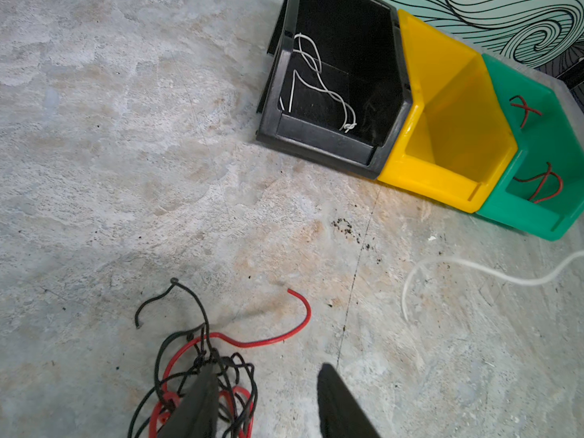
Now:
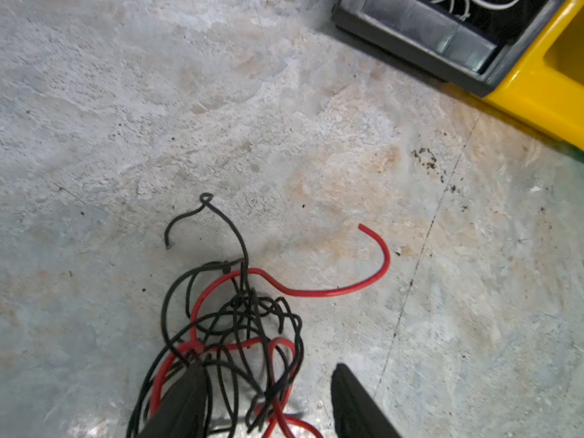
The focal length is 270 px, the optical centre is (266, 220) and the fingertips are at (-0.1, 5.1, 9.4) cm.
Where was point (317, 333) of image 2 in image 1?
[269, 384]
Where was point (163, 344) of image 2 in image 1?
[135, 414]
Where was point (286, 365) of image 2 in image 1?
[244, 404]
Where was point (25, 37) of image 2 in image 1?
[19, 174]
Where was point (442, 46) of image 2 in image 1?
[337, 150]
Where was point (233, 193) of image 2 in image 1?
[191, 275]
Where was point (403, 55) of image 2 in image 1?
[312, 157]
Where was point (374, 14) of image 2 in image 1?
[285, 134]
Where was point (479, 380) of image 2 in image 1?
[412, 405]
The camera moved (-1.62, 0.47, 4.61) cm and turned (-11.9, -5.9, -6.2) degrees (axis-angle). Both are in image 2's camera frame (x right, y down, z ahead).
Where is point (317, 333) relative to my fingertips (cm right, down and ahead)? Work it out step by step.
In image 1: (269, 384)
Lens distortion: small
Corrected for the turn = (269, 384) rotated by (11.9, 5.9, 6.2) degrees = (282, 316)
Shift in x = 282 - 317 = -35 px
Pixels from centre = 282 - 266 = 16 px
Depth = (focal length * move right - pixels from centre * move ahead) / shift = (270 * (-1.62) - 16 * 4.61) / (-35) = (-437.4 - 73.76) / (-35) = -511.16 / (-35) = 14.6 cm
Right of the camera: about 2.7 cm
Down from the camera: about 5.7 cm
Offset = (right, down, depth) - fingertips = (2.7, 5.7, 14.6) - (-0.1, 5.1, 9.4) = (2.8, 0.6, 5.2) cm
Between the fingers? no
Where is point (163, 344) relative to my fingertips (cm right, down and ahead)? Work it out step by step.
In image 1: (135, 414)
Lens distortion: small, but non-square pixels can throw off triangulation
Estimated depth: about 13.3 cm
Right of the camera: about -5.1 cm
Down from the camera: about 5.7 cm
Offset = (right, down, depth) - fingertips = (-5.1, 5.7, 13.3) - (-0.1, 5.1, 9.4) = (-5.0, 0.6, 3.9) cm
Between the fingers? no
